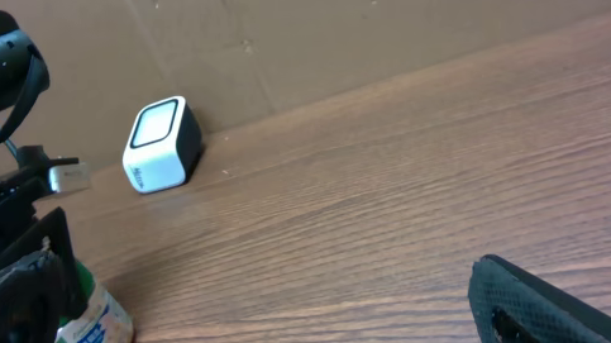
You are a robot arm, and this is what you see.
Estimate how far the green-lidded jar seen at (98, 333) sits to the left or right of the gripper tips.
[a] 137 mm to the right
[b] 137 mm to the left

b

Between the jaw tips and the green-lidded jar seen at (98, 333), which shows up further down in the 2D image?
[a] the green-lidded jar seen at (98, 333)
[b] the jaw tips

a

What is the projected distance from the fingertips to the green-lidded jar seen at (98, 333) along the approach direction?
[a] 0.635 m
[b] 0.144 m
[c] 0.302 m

b

